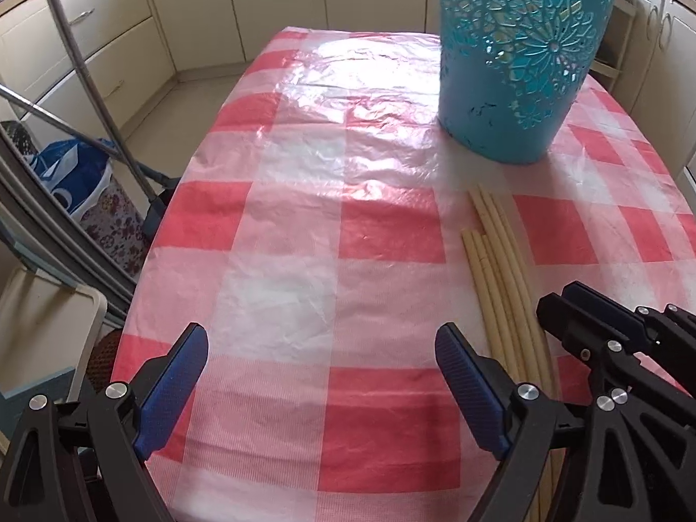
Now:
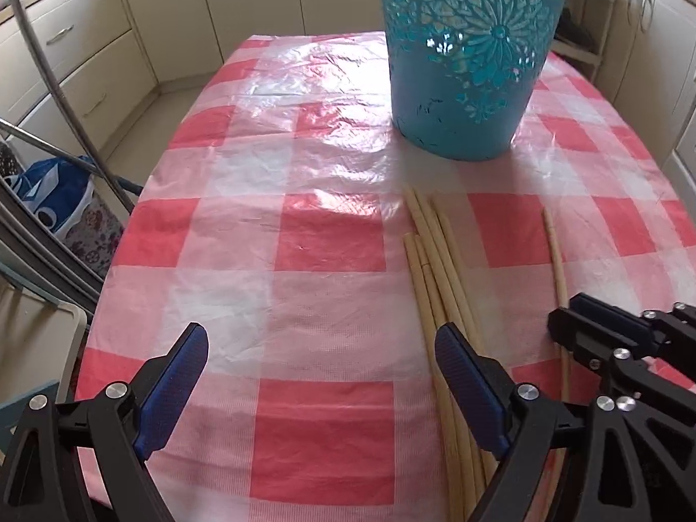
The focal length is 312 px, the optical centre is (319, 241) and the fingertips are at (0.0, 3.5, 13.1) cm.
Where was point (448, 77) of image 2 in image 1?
[503, 83]
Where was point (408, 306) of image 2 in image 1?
[469, 298]
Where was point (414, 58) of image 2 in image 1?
[472, 63]
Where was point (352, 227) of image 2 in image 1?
[411, 219]
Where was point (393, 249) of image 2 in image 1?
[451, 242]
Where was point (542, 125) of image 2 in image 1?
[572, 135]
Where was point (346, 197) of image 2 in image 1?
[403, 190]
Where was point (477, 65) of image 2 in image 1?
[532, 75]
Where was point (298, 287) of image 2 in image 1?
[364, 276]
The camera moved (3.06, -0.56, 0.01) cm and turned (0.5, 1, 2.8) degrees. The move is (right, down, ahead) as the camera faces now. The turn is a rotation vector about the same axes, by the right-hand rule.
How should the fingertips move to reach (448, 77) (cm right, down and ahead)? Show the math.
In image 1: (503, 83)
Lens distortion: too large to triangulate
Estimated depth: about 15.2 cm
Right of the camera: about 7.5 cm
Down from the camera: about -9.6 cm
From the fingertips = (right, down, depth) - fingertips = (7.5, -9.6, 15.2) - (0.0, 3.5, 13.1) = (7.5, -13.1, 2.1) cm
Would the fingertips close on that exact spot? no
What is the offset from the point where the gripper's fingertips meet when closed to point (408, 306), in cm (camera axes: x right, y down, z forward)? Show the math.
In image 1: (469, 298)
Lens distortion: too large to triangulate
Estimated depth: about 14.1 cm
Right of the camera: about 4.2 cm
Down from the camera: about 3.1 cm
From the fingertips = (right, down, depth) - fingertips = (4.2, 3.1, 14.1) - (0.0, 3.5, 13.1) = (4.2, -0.4, 1.0) cm
Would the fingertips close on that exact spot? maybe
